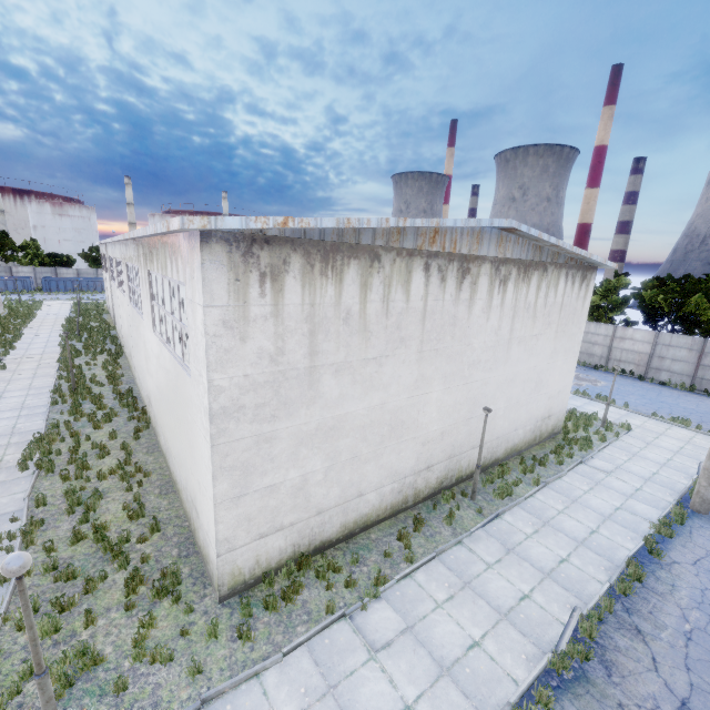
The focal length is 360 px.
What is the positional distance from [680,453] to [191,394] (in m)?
20.6

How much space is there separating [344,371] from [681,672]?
30.2ft

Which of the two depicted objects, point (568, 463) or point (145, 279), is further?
point (568, 463)

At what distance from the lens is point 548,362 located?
1485 cm

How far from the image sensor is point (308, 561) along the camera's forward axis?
8.97 m

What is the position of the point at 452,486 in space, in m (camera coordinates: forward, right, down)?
(12.66, 3.46, 4.69)

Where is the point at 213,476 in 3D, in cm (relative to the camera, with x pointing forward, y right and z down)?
(718, -286, 246)

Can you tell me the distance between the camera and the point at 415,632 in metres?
7.62

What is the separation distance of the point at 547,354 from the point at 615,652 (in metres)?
9.85

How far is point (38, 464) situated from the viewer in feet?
40.3

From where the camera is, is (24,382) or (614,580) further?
(24,382)

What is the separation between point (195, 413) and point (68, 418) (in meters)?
12.8

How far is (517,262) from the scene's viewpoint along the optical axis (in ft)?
38.6

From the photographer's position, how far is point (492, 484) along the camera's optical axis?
13.0 meters

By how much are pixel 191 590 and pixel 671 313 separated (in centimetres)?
3746

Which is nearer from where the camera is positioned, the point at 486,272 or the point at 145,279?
the point at 486,272

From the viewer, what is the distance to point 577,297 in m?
15.0

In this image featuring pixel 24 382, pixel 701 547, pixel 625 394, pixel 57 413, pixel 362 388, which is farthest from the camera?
pixel 625 394

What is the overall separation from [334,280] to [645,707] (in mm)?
10044

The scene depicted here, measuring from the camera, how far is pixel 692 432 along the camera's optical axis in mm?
18562

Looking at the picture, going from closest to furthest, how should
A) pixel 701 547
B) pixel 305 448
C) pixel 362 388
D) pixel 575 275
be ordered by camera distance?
1. pixel 305 448
2. pixel 362 388
3. pixel 701 547
4. pixel 575 275

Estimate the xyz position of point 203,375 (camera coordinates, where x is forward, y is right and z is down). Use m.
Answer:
(6.82, -2.91, 0.39)

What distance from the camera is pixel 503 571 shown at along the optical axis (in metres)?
9.28
